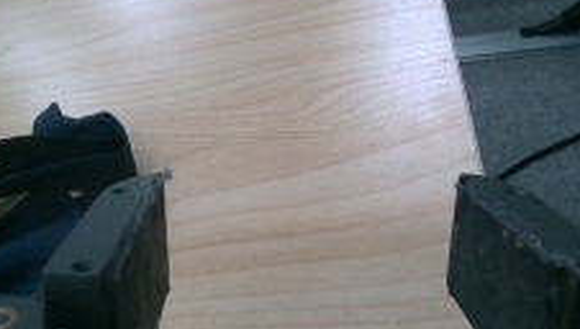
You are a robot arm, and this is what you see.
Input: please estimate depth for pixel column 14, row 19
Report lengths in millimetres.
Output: 314 mm
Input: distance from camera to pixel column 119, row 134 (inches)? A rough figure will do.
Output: 7 in
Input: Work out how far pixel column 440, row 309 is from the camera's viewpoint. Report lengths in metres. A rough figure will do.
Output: 0.14 m
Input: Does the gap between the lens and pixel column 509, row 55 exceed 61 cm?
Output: Yes
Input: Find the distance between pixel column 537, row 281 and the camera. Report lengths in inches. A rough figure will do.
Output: 3 in
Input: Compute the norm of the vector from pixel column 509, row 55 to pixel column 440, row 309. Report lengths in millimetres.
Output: 1366 mm
